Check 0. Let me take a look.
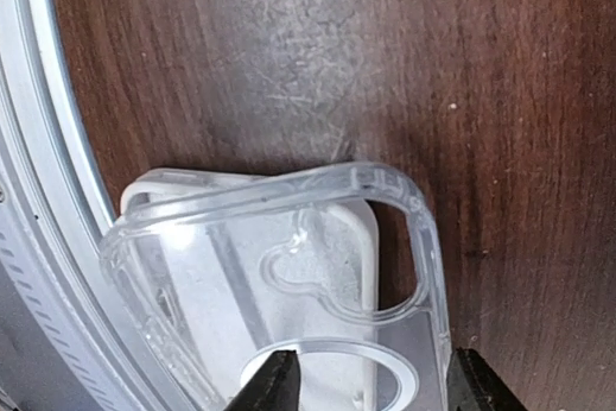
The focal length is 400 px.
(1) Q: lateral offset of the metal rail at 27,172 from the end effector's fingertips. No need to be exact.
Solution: 14 cm left.
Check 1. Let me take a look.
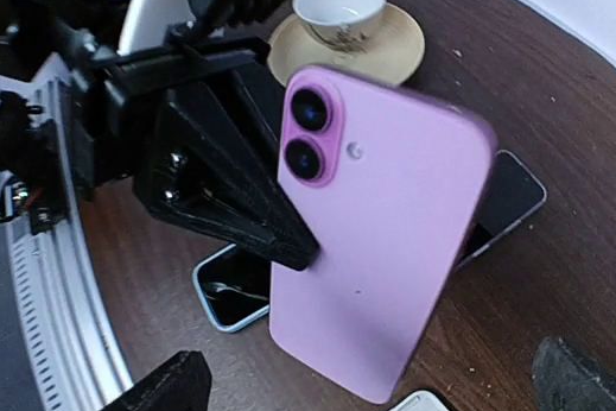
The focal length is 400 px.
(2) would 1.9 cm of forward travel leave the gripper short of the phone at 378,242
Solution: Yes.
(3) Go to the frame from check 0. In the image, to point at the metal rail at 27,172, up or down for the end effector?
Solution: Up.
